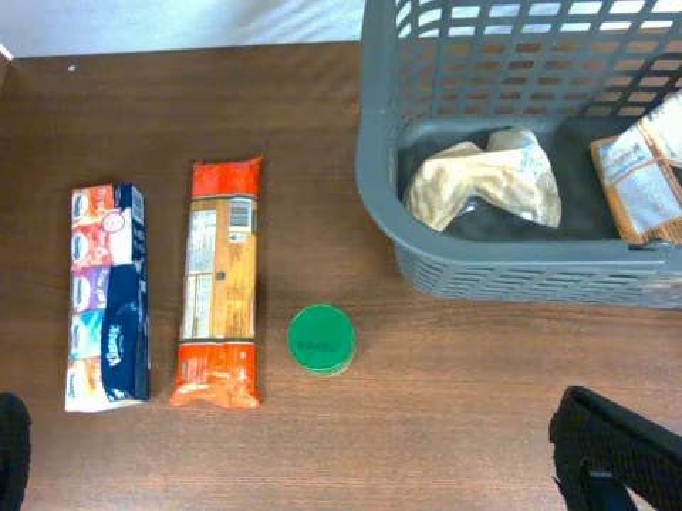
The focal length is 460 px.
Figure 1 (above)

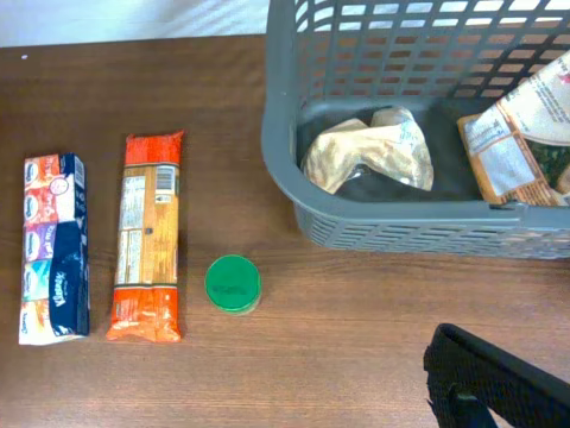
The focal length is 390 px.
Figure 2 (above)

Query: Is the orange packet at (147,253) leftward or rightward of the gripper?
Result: left
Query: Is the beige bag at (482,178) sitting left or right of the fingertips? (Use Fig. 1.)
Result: right
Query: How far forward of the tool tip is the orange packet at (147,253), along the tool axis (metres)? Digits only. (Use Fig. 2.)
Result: 0.38
